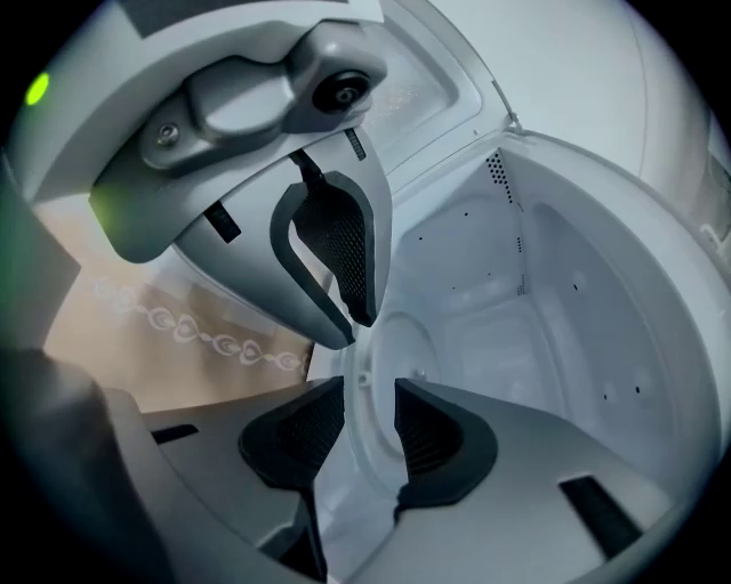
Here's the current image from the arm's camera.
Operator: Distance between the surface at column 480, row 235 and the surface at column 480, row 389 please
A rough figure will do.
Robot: 10 in
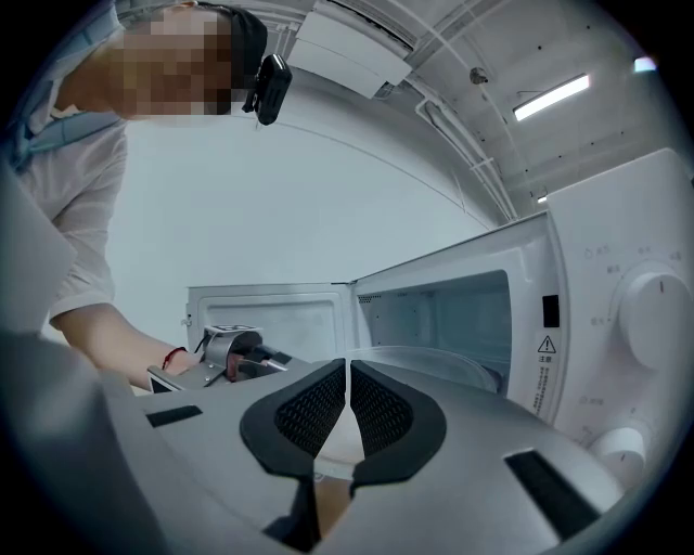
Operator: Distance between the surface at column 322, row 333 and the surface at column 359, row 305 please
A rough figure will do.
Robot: 4 in
